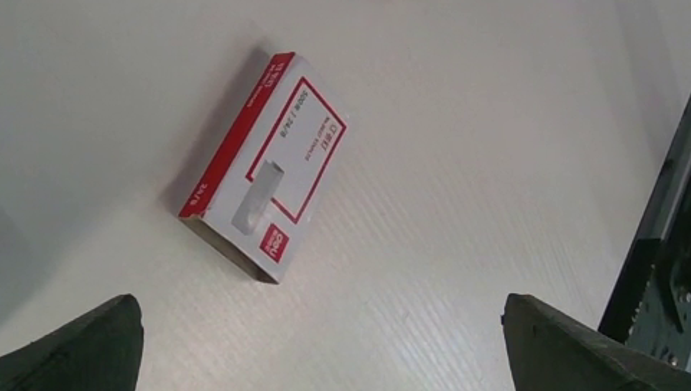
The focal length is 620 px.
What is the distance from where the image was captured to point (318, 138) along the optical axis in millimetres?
216

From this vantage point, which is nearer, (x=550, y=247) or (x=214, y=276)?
(x=214, y=276)

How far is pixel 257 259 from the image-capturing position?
0.195m

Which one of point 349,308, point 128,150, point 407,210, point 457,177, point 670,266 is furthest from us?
point 670,266

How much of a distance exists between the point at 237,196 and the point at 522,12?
232 mm

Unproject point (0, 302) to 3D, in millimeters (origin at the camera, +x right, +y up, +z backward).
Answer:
(-87, -27, -151)

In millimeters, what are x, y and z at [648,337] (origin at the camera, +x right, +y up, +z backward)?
(233, -109, -474)

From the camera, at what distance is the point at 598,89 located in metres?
0.428

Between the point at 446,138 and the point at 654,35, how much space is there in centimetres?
32.0

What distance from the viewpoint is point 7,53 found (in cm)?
15.7

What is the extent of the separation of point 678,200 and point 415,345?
0.363 metres

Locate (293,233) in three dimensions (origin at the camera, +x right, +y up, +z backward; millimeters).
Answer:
(-18, -13, -208)

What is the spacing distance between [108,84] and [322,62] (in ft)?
0.287

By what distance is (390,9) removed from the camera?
268mm

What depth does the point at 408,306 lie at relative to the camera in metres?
0.268

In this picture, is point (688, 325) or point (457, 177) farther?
point (688, 325)

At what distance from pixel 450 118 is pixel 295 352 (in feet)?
0.453

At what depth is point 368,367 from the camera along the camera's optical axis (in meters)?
0.248

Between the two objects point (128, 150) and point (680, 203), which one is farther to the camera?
point (680, 203)

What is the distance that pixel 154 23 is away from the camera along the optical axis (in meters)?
0.187

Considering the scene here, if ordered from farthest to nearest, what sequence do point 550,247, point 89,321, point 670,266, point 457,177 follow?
1. point 670,266
2. point 550,247
3. point 457,177
4. point 89,321

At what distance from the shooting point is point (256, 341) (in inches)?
8.20

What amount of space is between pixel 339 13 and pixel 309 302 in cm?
11.2
